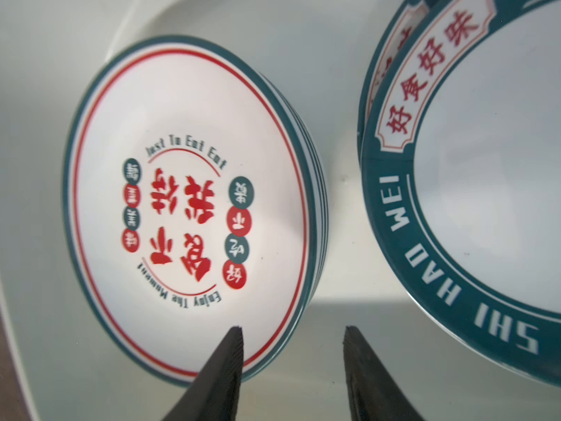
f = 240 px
Input: right shift needed to reach the plate at 500,171? (yes/no)
Output: yes
Input: How far away along the pointing direction is the plate at 500,171 from the gripper fingertips (inches)? Write numbers in words.
Output: two inches
Input: To have my jaws aim straight at the plate at 500,171, which way in my camera view: up or down?
Output: up
